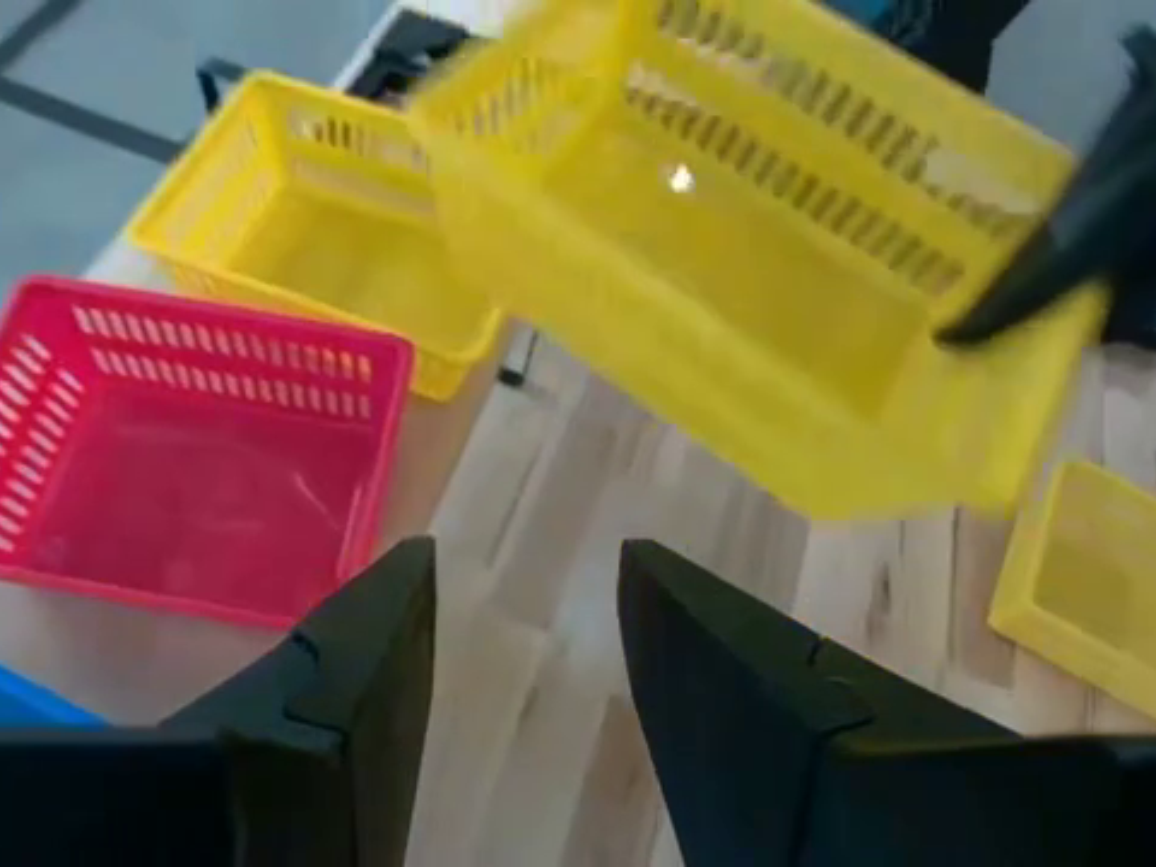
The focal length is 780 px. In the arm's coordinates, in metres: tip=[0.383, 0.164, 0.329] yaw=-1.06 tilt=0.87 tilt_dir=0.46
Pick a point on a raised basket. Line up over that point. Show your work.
Raised basket: at (781, 266)
Going straight down, the gripper lands at: (453, 804)
Gap right in the picture: about 0.103 m
Gap up in the picture: about 0.150 m
Picture right, in the arm's axes = (cos(yaw), sin(yaw)) = (cos(-1.06), sin(-1.06)) = (0.489, -0.872)
Picture up, in the arm's axes = (-sin(yaw), cos(yaw)) = (0.872, 0.489)
Move = gap right * picture right + gap up * picture up = 0.103 * (0.489, -0.872) + 0.150 * (0.872, 0.489) = (0.181, -0.016) m
New position = tip + move = (0.383, 0.164) + (0.181, -0.016) = (0.564, 0.148) m
Distance to move = sqrt(0.181^2 + (-0.016)^2) = 0.182 m
Lined up before the move (within 0.02 m)? 0.182 >= 0.02, so no
